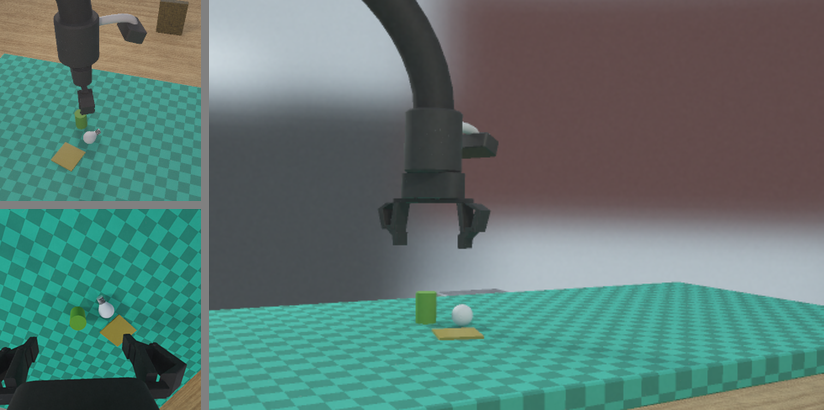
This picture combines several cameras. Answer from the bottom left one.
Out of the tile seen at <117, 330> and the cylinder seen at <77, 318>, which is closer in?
the cylinder
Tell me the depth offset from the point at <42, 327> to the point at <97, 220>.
about -4.8 centimeters
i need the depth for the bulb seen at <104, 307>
about 21.8 centimeters
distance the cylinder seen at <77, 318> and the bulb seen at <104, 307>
about 4.9 centimeters
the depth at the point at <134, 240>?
about 20.8 centimeters
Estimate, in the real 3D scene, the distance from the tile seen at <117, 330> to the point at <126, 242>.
about 15.3 centimeters
